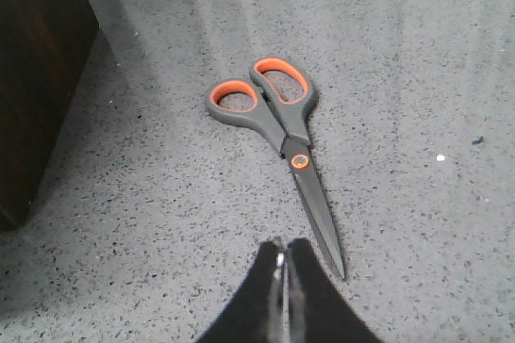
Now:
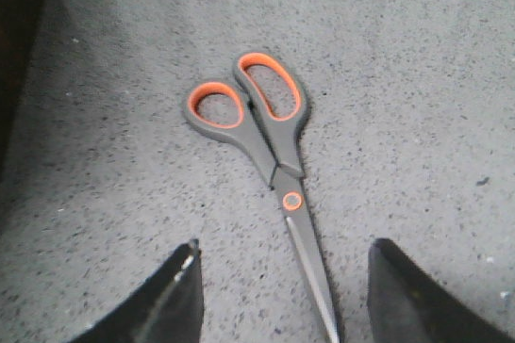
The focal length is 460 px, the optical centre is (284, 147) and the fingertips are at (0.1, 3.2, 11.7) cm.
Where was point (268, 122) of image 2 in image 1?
[279, 106]
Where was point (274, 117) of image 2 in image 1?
[284, 102]
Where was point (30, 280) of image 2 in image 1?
[67, 235]
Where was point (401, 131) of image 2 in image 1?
[400, 109]
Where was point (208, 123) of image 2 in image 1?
[227, 110]
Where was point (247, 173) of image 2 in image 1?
[261, 147]
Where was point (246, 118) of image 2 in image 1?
[260, 105]
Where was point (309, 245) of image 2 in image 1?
[316, 195]
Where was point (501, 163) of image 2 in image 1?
[495, 126]
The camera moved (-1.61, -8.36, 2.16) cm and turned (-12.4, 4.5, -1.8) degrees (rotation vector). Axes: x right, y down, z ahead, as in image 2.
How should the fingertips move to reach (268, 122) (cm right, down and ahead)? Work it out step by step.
In image 1: (279, 106)
Lens distortion: small
Without the rotation = (279, 106) rotated by (12.4, -4.5, 1.8) degrees = (245, 1)
Parallax in y = 1 − 122 = -121 px
Pixels from centre = 1 − 147 = -146 px
Depth = (focal length × move down − pixels from centre × move ahead) ÷ parallax = (460 × (-8.36) − (-146) × 2.16) ÷ (-121) = (-3845.6 − (-315.36)) ÷ (-121) = -3530.24 ÷ (-121) = 29.2 cm
Right of the camera = (x − centre x) × depth ÷ focal length = (268 − 284) × 29.2 ÷ 460 = -1.0 cm
Down from the camera = (y − centre y) × depth ÷ focal length = (122 − 147) × 29.2 ÷ 460 = -1.6 cm
From the fingertips = (right, down, depth) − fingertips = (-1.0, -1.6, 29.2) − (0.1, 3.2, 11.7) = (-1.1, -4.8, 17.5) cm
If I closed now, would that point be between the fingertips? no
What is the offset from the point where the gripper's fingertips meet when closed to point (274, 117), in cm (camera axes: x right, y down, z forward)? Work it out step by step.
In image 1: (284, 102)
Lens distortion: small
Without the rotation = (284, 102) rotated by (12.4, -4.5, 1.8) degrees = (250, -3)
Parallax in y = -3 − 117 = -120 px
Pixels from centre = -3 − 147 = -150 px
Depth = (focal length × move down − pixels from centre × move ahead) ÷ parallax = (460 × (-8.36) − (-150) × 2.16) ÷ (-120) = (-3845.6 − (-324)) ÷ (-120) = -3521.6 ÷ (-120) = 29.3 cm
Right of the camera = (x − centre x) × depth ÷ focal length = (274 − 284) × 29.3 ÷ 460 = -0.6 cm
Down from the camera = (y − centre y) × depth ÷ focal length = (117 − 147) × 29.3 ÷ 460 = -1.9 cm
From the fingertips = (right, down, depth) − fingertips = (-0.6, -1.9, 29.3) − (0.1, 3.2, 11.7) = (-0.7, -5.1, 17.6) cm
If I closed now, would that point be between the fingertips? no
